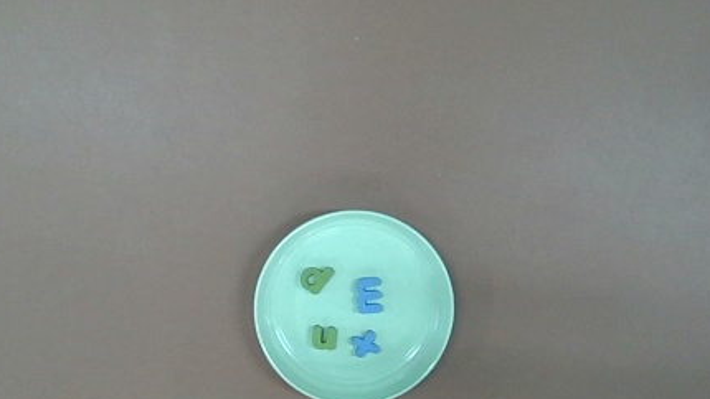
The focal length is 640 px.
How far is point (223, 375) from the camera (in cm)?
67.4
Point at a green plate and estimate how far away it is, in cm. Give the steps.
Pixel: (403, 262)
Edges: (255, 301), (453, 316)
Apparent size = sqrt((453 - 255)^2 + (316 - 301)^2) = 199 px
Real size: about 19.9 cm
Depth = focal length * real size / apparent size = 640 * 19.9 / 199 = 64.0 cm
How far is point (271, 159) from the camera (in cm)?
65.2
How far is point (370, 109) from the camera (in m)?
0.65
